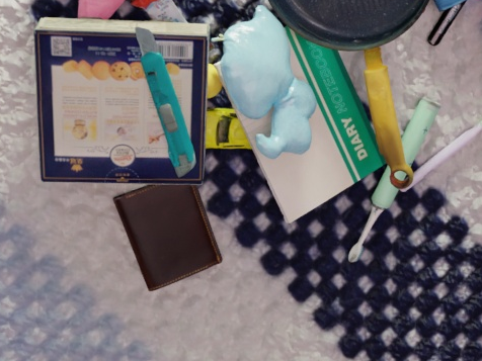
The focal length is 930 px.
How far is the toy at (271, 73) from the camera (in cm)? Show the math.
Edges: (238, 22), (297, 154)
Real size ≈ 16.1 cm
Apparent size = √((297 - 238)² + (154 - 22)²) = 145 px
Depth = focal length × real size / apparent size = 930 × 16.1 / 145 = 103.3 cm
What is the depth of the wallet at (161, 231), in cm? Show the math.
Edges: (148, 185), (183, 279)
Real size ≈ 11.8 cm
Apparent size = √((183 - 148)² + (279 - 185)²) = 100 px
Depth = focal length × real size / apparent size = 930 × 11.8 / 100 = 109.7 cm
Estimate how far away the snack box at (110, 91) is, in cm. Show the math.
Edges: (36, 97), (206, 97)
Real size ≈ 18.5 cm
Apparent size = 206 - 36 = 170 px
Depth = focal length × real size / apparent size = 930 × 18.5 / 170 = 101.2 cm
